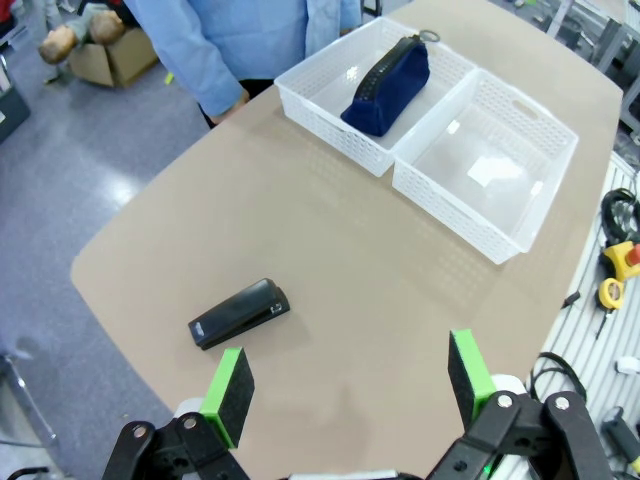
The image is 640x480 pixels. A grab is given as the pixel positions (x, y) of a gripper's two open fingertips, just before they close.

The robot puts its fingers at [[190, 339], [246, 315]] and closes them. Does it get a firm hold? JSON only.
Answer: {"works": false, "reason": "finger_hits_object"}

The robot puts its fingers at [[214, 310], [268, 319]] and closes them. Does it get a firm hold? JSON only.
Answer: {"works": false, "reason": "too_narrow"}

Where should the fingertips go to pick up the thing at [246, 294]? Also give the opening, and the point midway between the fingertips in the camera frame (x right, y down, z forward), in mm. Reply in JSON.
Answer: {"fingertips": [[240, 287], [242, 342]], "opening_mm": 66, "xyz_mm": [-93, 80, 413]}

